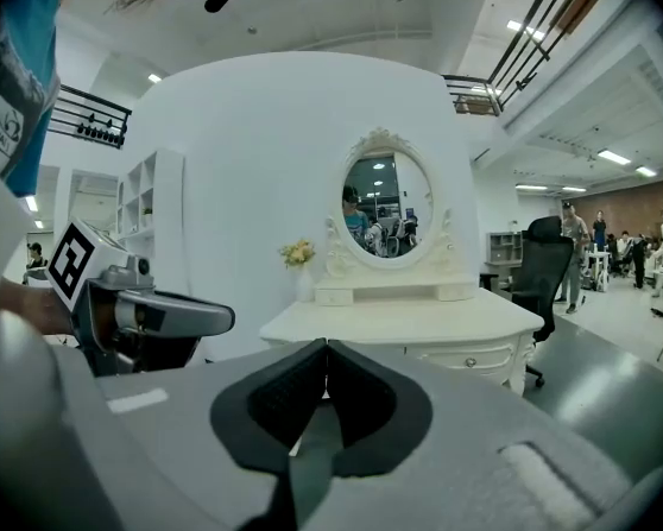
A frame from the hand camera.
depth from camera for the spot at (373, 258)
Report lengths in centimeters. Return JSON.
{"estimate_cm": 86.6}
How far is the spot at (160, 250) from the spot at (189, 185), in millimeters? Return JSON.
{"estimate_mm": 550}
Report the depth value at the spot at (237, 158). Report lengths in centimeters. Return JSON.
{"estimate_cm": 99.6}
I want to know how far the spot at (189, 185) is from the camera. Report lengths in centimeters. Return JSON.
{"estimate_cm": 113.0}
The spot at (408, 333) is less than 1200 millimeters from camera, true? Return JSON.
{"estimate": true}
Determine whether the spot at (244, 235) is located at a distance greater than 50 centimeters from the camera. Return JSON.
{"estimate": true}
